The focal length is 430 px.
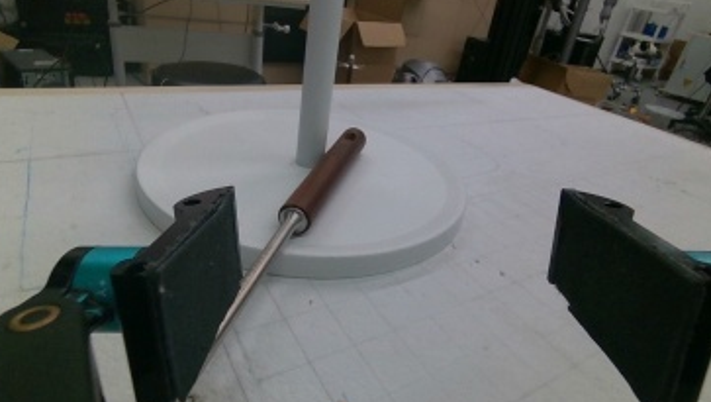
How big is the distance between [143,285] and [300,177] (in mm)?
204

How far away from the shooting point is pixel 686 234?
29.8 cm

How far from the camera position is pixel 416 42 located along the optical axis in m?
3.102

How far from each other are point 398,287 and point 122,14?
2.094m

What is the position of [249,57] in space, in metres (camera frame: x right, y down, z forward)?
(-0.502, -0.679, 2.000)

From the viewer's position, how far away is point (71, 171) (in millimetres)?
255

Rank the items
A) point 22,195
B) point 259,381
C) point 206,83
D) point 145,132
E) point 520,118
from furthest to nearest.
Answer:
point 206,83 > point 520,118 > point 145,132 > point 22,195 > point 259,381

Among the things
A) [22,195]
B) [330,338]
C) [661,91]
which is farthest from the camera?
[661,91]

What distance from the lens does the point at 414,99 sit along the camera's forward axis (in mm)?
511

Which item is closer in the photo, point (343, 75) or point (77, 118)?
point (77, 118)

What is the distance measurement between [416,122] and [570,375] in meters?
0.300

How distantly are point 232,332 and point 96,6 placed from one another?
2.677 metres

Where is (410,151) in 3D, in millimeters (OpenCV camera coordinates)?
(43, -38, 333)

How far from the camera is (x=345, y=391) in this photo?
0.152m

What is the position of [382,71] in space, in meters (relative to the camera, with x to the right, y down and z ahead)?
(0.154, -0.730, 2.385)

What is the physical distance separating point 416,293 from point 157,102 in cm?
30.1

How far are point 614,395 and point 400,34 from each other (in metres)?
2.318

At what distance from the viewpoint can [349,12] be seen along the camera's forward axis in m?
2.563

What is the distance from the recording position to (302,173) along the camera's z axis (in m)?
0.273

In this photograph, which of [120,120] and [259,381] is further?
[120,120]

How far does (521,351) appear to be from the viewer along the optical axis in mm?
180

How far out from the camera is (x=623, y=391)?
169mm

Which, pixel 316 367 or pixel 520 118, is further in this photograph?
pixel 520 118
